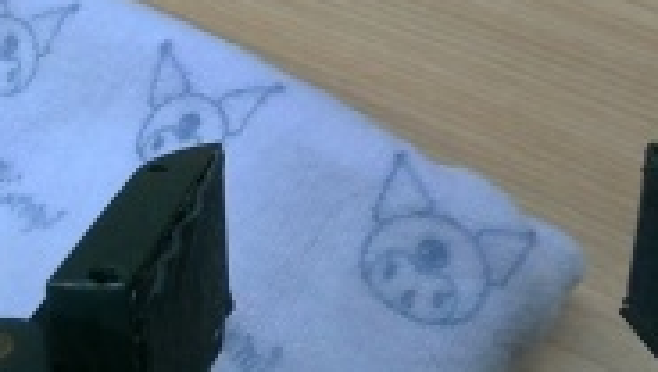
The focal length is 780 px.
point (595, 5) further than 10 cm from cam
Yes.

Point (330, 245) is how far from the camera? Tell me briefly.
The camera sees point (330, 245) at a depth of 12.9 cm.

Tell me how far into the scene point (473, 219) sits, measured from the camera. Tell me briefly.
Seen from the camera, point (473, 219) lies at a depth of 12.8 cm.

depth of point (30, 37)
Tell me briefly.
The depth of point (30, 37) is 16.6 cm.

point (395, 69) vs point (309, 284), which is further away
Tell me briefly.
Comparing point (395, 69) with point (309, 284), the object at greater depth is point (395, 69).

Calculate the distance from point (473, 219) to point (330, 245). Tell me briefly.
Straight-line distance, point (473, 219) to point (330, 245): 2.4 cm.

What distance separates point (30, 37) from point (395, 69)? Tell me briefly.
The straight-line distance between point (30, 37) and point (395, 69) is 8.5 cm.

